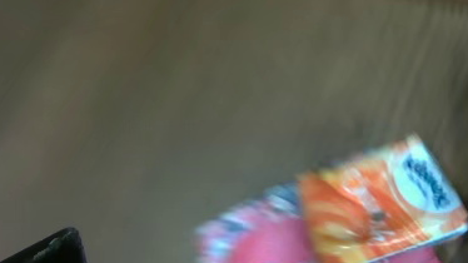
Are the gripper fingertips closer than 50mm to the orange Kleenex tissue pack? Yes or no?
no

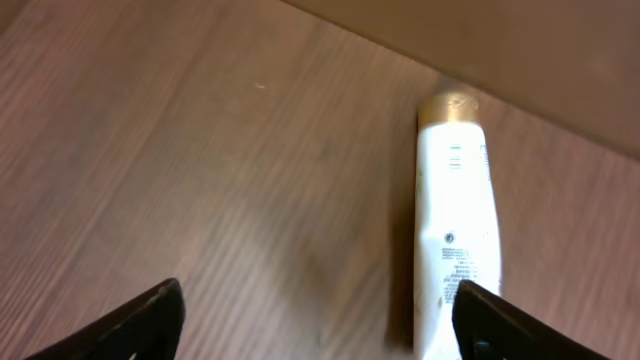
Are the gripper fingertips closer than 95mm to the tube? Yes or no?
no

